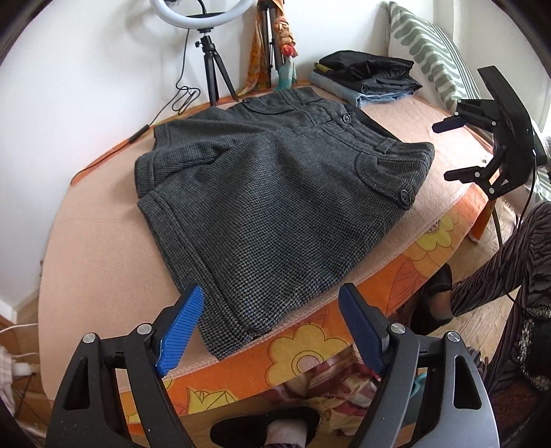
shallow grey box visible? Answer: no
